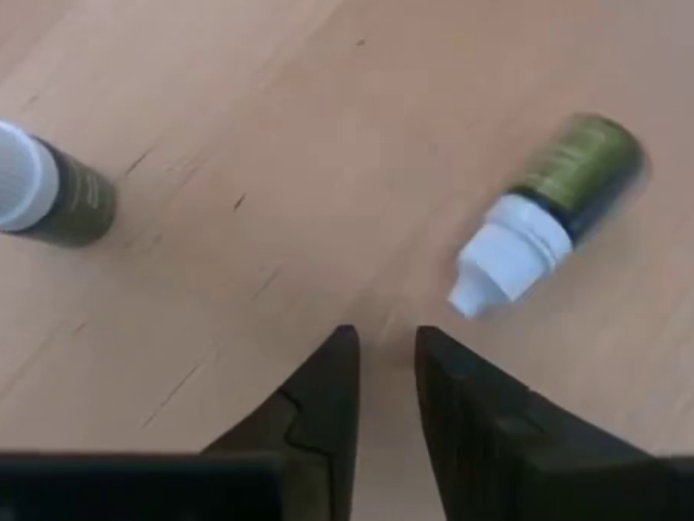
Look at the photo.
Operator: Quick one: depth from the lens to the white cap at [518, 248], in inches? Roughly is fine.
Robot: 4 in.
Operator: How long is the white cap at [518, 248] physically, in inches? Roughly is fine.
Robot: 1 in.
